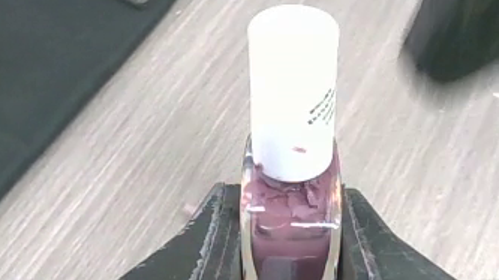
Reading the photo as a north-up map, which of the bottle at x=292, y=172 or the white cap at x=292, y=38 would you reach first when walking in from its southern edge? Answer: the bottle
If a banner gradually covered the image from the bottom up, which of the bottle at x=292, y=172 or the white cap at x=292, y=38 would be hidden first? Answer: the bottle
